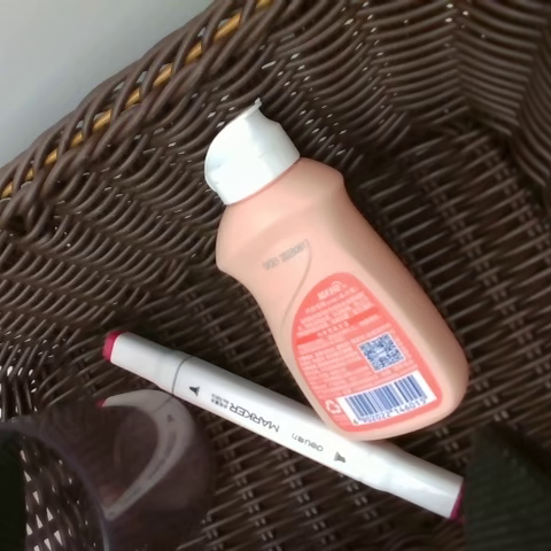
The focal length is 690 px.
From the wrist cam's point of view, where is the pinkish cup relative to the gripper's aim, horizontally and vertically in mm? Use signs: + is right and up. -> (-35, -71)
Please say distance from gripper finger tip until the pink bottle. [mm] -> 104
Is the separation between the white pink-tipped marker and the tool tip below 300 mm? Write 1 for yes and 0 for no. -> 1
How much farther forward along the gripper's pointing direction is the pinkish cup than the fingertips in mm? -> 89
